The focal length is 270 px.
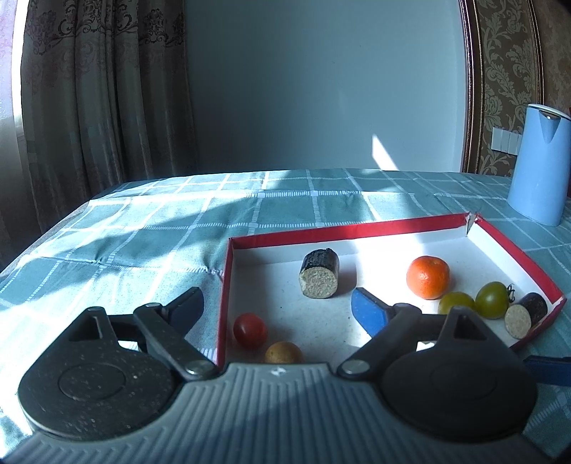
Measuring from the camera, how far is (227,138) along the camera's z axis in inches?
46.65

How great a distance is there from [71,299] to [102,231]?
171 mm

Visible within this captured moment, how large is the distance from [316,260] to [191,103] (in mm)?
1201

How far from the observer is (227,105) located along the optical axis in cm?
111.5

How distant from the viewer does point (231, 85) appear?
42.09 inches

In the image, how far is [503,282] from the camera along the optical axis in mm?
212

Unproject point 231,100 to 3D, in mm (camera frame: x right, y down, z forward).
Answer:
(-210, -566, 1101)

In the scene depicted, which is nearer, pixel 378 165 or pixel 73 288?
pixel 73 288

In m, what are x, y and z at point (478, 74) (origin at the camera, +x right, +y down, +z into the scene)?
(0.734, -0.555, 0.645)

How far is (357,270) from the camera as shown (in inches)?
10.23

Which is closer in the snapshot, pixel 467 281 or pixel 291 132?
pixel 467 281

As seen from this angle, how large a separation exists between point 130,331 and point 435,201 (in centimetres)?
47.9

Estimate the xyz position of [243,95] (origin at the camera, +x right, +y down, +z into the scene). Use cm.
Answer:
(-15.3, -57.7, 107.8)

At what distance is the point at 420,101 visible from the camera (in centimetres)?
86.0

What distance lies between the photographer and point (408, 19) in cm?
71.9

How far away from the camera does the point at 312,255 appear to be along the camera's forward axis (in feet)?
0.77

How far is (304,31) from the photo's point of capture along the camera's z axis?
2.892 ft

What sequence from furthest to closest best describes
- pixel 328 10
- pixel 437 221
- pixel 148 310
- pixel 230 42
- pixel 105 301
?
pixel 230 42 → pixel 328 10 → pixel 437 221 → pixel 105 301 → pixel 148 310

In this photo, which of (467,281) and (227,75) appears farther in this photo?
(227,75)

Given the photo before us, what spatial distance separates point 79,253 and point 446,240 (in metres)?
0.50

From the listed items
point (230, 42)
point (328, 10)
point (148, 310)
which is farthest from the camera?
point (230, 42)

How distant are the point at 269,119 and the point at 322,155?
0.28 m

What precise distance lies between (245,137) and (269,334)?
1091mm
